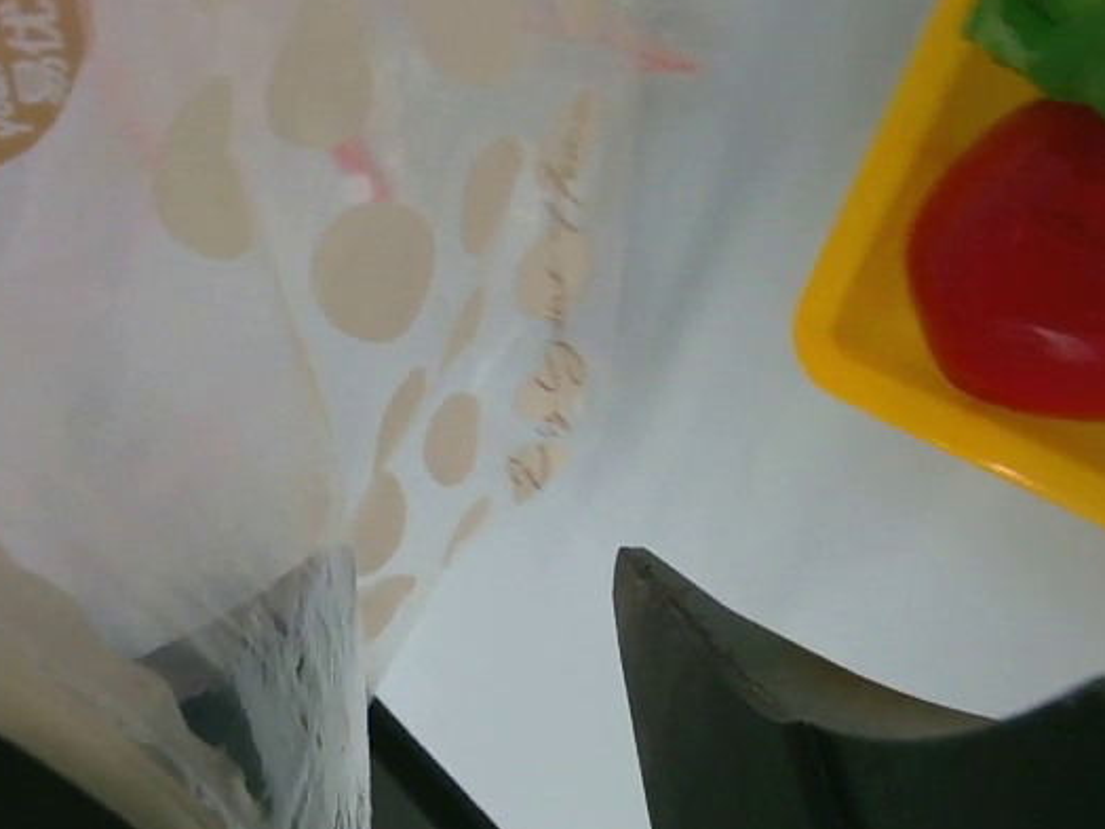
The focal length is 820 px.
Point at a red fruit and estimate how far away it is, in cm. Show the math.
Position in the image: (1032, 237)
Edges: (1030, 106), (1030, 412)
Span in the image = 412 - 106 = 306 px
Physical span ≈ 7.0 cm
Distance from the camera = focal length · physical span / span in the image = 820 · 7.0 / 306 = 18.8 cm
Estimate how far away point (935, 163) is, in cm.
20.3
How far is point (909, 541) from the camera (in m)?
0.272
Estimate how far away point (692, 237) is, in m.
0.305
